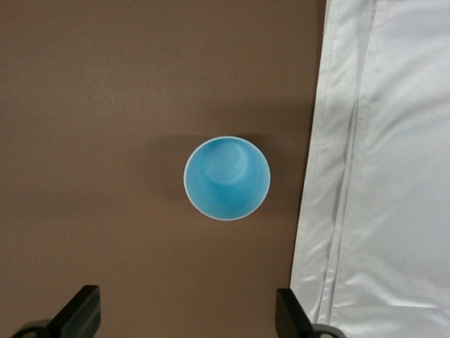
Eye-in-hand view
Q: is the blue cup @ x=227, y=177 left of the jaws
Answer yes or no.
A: No
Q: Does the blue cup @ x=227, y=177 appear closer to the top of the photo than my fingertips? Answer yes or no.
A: Yes
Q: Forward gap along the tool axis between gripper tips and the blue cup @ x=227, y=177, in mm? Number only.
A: 190
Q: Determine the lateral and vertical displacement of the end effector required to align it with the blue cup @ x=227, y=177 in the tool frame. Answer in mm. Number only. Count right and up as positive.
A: (34, 59)
